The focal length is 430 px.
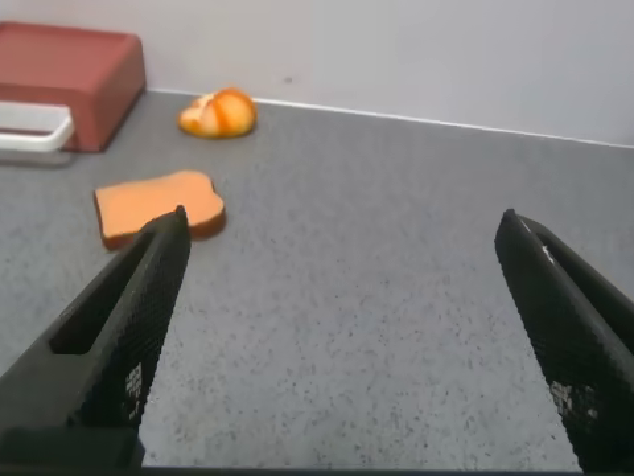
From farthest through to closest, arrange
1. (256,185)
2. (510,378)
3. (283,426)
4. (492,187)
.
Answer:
(492,187) → (256,185) → (510,378) → (283,426)

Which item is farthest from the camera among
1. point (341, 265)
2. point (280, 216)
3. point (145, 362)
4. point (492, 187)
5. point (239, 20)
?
point (239, 20)

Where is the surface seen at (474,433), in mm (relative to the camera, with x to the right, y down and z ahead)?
(111, 138, 302)

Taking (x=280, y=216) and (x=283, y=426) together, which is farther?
(x=280, y=216)

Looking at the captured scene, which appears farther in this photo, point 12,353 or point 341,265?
point 341,265

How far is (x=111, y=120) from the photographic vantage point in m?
0.535

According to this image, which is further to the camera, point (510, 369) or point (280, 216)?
point (280, 216)

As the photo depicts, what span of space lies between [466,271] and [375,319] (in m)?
0.124

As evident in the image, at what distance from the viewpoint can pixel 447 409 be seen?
0.313m

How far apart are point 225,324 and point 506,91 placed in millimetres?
584

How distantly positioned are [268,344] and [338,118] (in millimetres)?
437

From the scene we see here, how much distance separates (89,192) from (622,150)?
80.3 cm

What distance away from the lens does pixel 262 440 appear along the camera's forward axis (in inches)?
10.97

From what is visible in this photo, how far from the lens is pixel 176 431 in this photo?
0.276 m

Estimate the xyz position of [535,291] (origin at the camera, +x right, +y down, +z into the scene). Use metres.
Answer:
(0.053, 0.013, 0.104)

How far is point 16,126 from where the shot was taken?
1.563 feet

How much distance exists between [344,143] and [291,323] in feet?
1.095

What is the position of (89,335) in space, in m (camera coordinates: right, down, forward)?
(-0.043, 0.019, 0.080)

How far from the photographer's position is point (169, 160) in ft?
1.713

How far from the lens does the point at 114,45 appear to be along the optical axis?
1.944 feet

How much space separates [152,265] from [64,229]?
377 mm

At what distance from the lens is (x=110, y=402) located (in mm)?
72

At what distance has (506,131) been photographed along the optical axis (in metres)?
0.718
